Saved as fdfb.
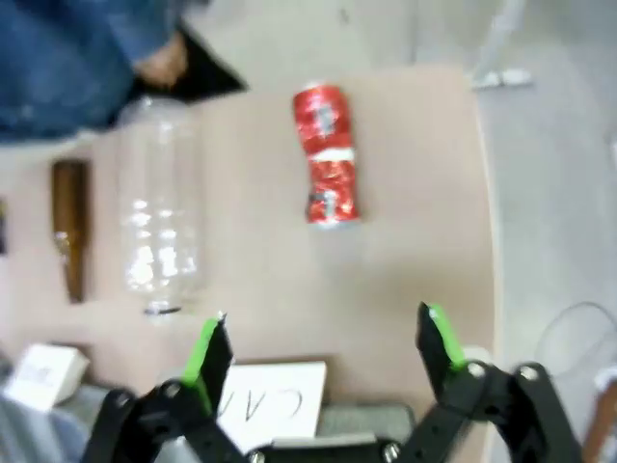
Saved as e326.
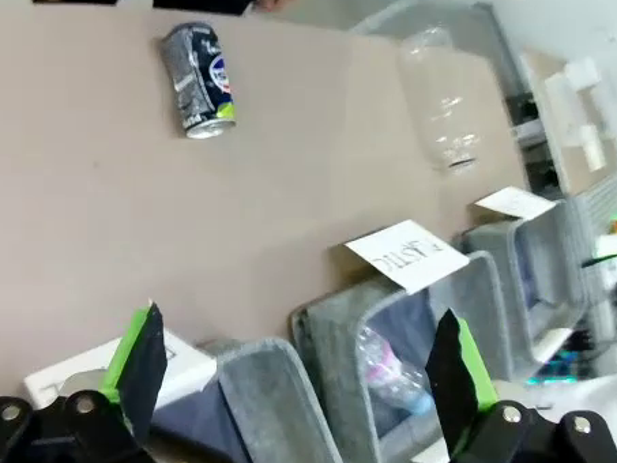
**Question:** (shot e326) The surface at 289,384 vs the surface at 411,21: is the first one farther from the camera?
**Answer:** no

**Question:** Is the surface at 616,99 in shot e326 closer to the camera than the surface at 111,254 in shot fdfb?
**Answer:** no

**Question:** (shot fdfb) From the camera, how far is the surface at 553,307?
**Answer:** 104.6 cm

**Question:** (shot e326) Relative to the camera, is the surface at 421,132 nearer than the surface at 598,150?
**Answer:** yes

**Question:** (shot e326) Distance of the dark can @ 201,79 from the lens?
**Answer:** 45.9 cm

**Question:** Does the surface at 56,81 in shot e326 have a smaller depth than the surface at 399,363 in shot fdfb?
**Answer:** no

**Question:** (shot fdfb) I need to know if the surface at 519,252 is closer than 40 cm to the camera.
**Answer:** no

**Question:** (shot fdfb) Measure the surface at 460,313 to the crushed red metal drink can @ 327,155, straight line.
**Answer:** 19.8 cm

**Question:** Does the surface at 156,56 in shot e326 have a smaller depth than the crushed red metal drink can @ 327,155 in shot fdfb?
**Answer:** no

